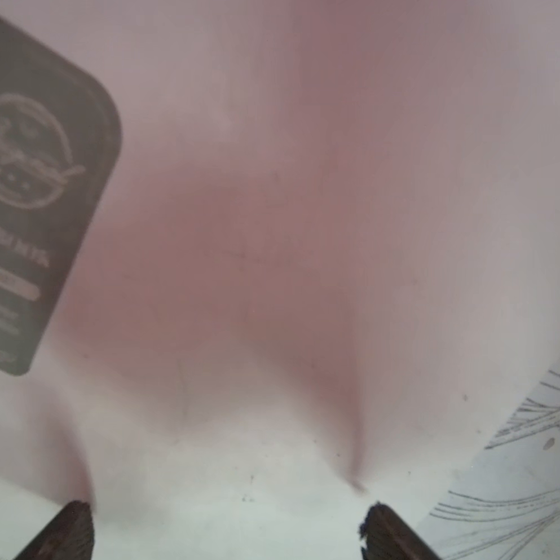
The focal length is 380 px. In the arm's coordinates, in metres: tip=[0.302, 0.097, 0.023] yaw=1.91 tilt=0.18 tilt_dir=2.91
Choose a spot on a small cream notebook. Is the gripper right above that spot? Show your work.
Small cream notebook: at (404, 166)
Going straight down, the gripper lands at: (227, 496)
Offset right in the image: about 0.038 m
Offset up in the image: about 0.080 m
Image right, in the arm's axes = (cos(yaw), sin(yaw)) = (cos(1.91), sin(1.91)) = (-0.333, 0.943)
Image up, in the arm's axes = (-sin(yaw), cos(yaw)) = (-0.943, -0.333)
Move = offset right * image right + offset up * image up = 0.038 * (-0.333, 0.943) + 0.080 * (-0.943, -0.333) = (-0.088, 0.009) m
Target = tip + move = (0.302, 0.097) + (-0.088, 0.009) = (0.214, 0.106) m
Length of the move = sqrt((-0.088)^2 + 0.009^2) = 0.088 m
Lined up (within 0.02 m)? 0.088 >= 0.02, so no
